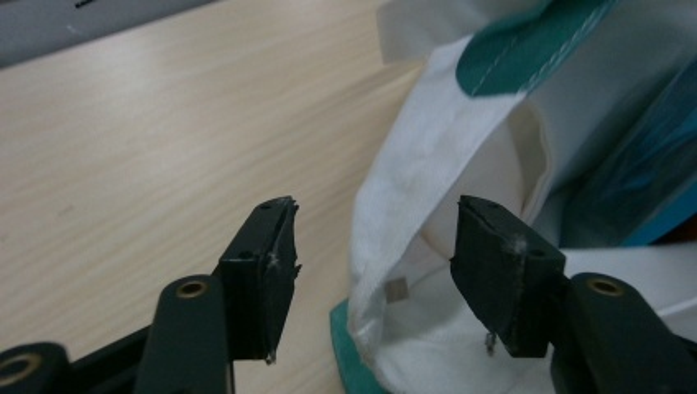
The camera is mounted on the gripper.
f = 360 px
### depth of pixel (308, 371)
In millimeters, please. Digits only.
161

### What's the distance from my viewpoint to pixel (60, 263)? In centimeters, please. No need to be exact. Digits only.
20

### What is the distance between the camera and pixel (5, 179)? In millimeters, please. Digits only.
239

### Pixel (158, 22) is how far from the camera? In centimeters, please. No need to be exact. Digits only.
36

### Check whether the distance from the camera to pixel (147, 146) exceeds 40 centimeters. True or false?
false

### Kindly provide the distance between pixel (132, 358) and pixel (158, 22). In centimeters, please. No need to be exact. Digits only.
40

